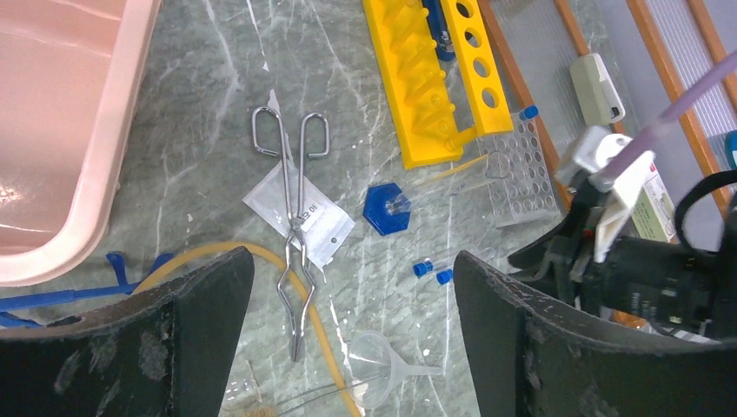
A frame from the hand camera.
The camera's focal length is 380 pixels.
Would moving the gripper leftward in the image take it from the amber rubber tubing near [198, 251] toward the white packet near [328, 233]? no
To guard the amber rubber tubing near [198, 251] against a sideways collision with the white packet near [328, 233], on which side of the amber rubber tubing near [198, 251] should a bumper go, right or left? right
